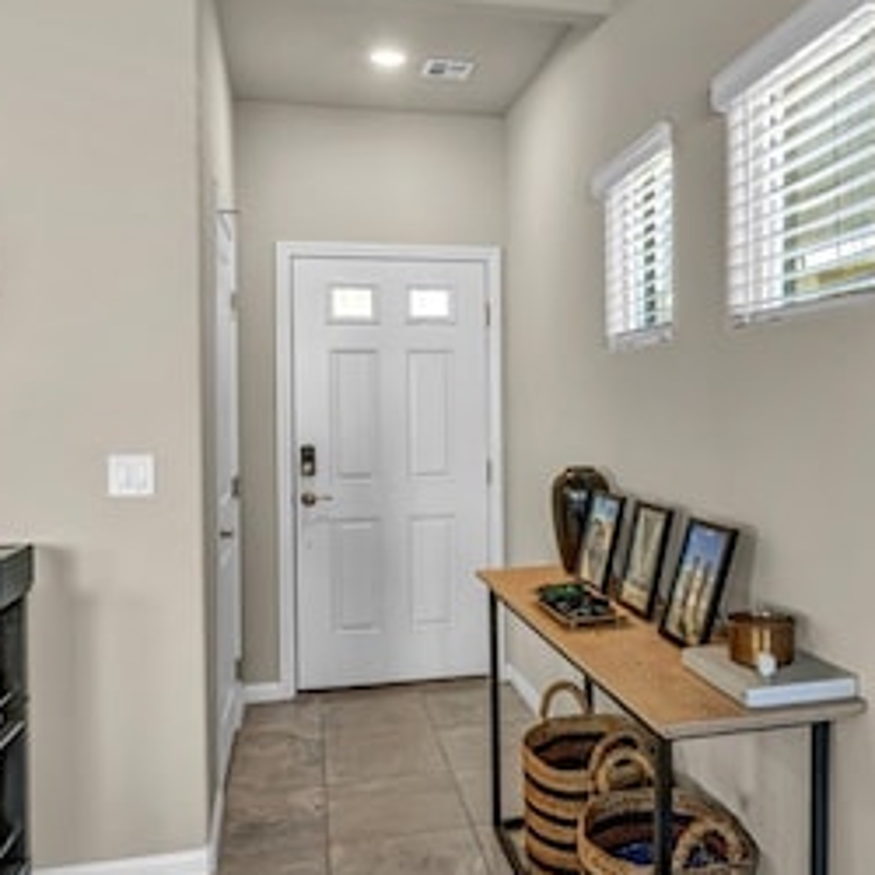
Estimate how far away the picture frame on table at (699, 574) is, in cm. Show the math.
Edge pixels: (716, 521), (683, 647)
Actual size ≈ 30.4 cm
Size in the image = √((716 - 683)² + (647 - 521)²) = 130 px
Focal length ≈ 1000 px
Depth = focal length × actual size / size in the image = 1000 × 30.4 / 130 = 233.8 cm
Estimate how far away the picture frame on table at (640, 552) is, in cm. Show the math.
Edge pixels: (656, 503), (630, 614)
Actual size ≈ 31.1 cm
Size in the image = √((656 - 630)² + (614 - 503)²) = 114 px
Depth = focal length × actual size / size in the image = 1000 × 31.1 / 114 = 272.8 cm
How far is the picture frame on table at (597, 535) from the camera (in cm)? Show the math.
Edge pixels: (611, 491), (591, 586)
Actual size ≈ 29.9 cm
Size in the image = √((611 - 591)² + (586 - 491)²) = 97 px
Depth = focal length × actual size / size in the image = 1000 × 29.9 / 97 = 308.2 cm
